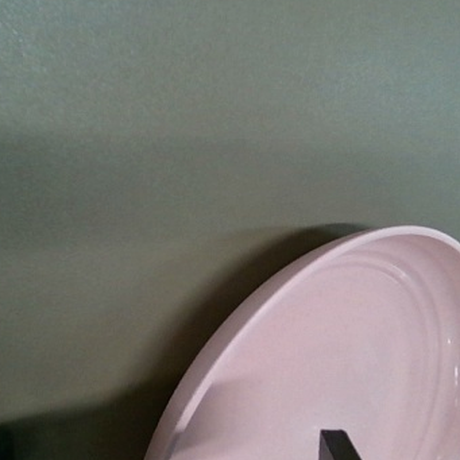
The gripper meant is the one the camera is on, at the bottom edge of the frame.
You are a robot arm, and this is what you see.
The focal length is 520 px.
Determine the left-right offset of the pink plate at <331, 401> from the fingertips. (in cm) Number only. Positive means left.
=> -6.6
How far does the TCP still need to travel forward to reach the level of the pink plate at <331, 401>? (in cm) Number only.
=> 5.8
